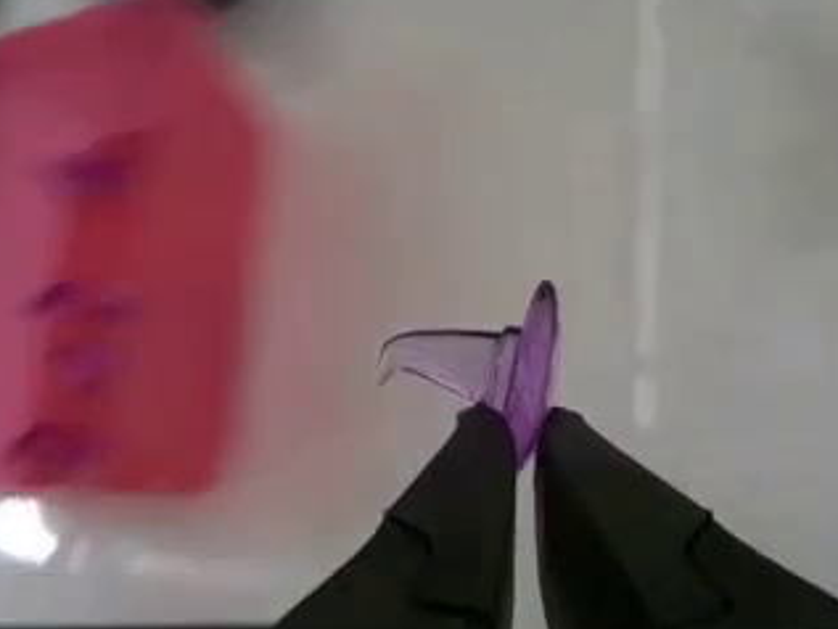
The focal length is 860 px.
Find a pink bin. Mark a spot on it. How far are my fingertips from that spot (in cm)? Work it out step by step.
Where the fingertips would meet: at (525, 448), depth ≈ 11.0 cm
Pink bin: at (46, 252), depth ≈ 37.4 cm
Forward = object depth - fingertip depth = 37.4 - 11.0 = 26.4 cm
Right of the fingertips ≈ -18.6 cm
Down from the fingertips ≈ -3.9 cm
Distance = √(forward² + right² + down²) = √(26.4² + (-18.6)² + (-3.9)²) = 32.5 cm
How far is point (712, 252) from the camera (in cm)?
26.7
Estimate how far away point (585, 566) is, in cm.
7.8
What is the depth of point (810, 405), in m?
0.241
